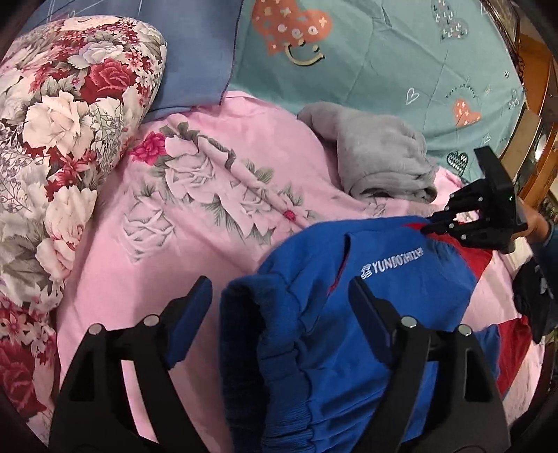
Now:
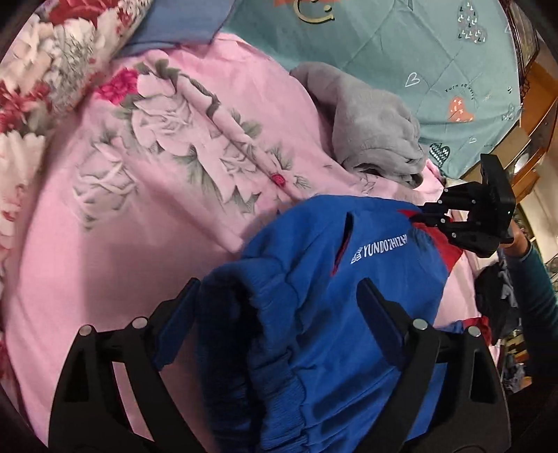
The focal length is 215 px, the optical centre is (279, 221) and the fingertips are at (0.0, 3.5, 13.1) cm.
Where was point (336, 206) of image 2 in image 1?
[333, 230]
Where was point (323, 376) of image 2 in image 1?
[333, 378]
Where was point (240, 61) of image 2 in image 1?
[248, 115]
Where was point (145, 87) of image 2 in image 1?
[172, 149]
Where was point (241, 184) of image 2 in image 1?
[259, 222]
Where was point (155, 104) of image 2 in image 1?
[182, 163]
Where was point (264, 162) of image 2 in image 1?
[276, 202]
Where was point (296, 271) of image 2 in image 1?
[296, 283]
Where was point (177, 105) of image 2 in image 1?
[201, 162]
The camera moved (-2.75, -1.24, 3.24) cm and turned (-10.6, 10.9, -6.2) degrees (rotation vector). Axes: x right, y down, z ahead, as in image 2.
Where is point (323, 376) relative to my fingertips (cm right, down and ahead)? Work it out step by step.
Match in image 1: (333, 378)
Lens distortion: large, but it mostly cancels out here
With the camera's turn undone = (333, 378) rotated by (10.6, -10.9, 6.2) degrees = (275, 323)
Shift in y = 323 - 376 = -53 px
Pixels from centre = 323 - 221 = 102 px
Depth = (focal length × move down - pixels from centre × move ahead) / shift = (215 × (-1.24) - 102 × 3.24) / (-53) = (-266.6 - 330.48) / (-53) = -597.08 / (-53) = 11.3 cm
Right of the camera ≈ 2.9 cm
Down from the camera ≈ 10.3 cm
Offset = (right, down, depth) - fingertips = (2.9, 10.3, 11.3) - (0.0, 3.5, 13.1) = (2.9, 6.8, -1.8) cm
Would the fingertips close on that exact spot? no
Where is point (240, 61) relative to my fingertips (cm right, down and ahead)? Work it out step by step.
Match in image 1: (248, 115)
Lens distortion: too large to triangulate
Depth by eye ≈ 22.2 cm
Right of the camera ≈ -5.1 cm
Down from the camera ≈ -21.1 cm
Offset = (right, down, depth) - fingertips = (-5.1, -21.1, 22.2) - (0.0, 3.5, 13.1) = (-5.1, -24.6, 9.1) cm
Would the fingertips close on that exact spot? no
